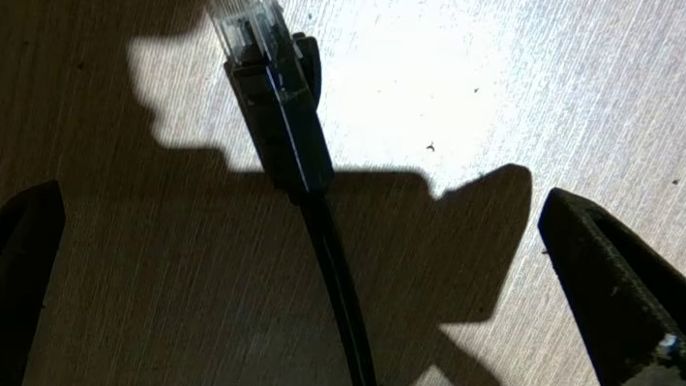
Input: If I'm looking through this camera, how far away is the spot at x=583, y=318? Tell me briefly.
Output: The spot at x=583, y=318 appears at a camera distance of 11.1 cm.
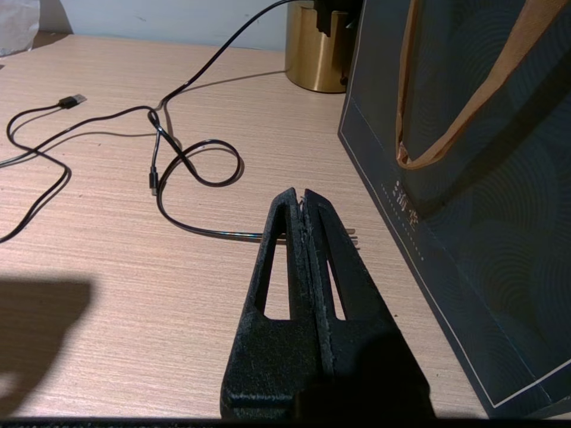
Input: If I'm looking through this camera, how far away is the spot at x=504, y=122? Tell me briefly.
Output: The spot at x=504, y=122 appears at a camera distance of 21.1 cm.
